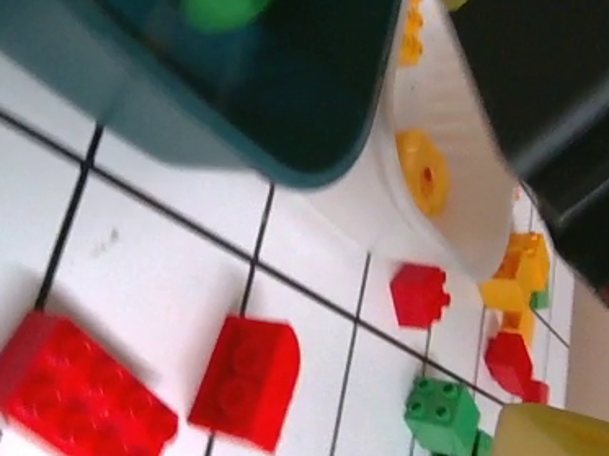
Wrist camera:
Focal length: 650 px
After spinning the image a half circle, would the flat red brick at pixel (77,399) lie right or left of centre? Answer: right
To guard the flat red brick at pixel (77,399) against a sideways collision with the sloped red brick at pixel (248,380), on which side of the flat red brick at pixel (77,399) should a bumper go, right or left? Answer: right
Which side of the orange brick at pixel (420,165) would you tap to send it toward the middle of the picture, left or right? Answer: right
Suppose a cable pulls the flat red brick at pixel (77,399) and the orange brick at pixel (420,165) toward the lens at the same speed. Does the orange brick at pixel (420,165) arrive first? Answer: no
After turning the picture upside down, would the orange brick at pixel (420,165) end up nearer the bottom edge than the flat red brick at pixel (77,399)? Answer: yes
Horizontally speaking, is the sloped red brick at pixel (248,380) between the orange brick at pixel (420,165) and the right edge of the image? Answer: no
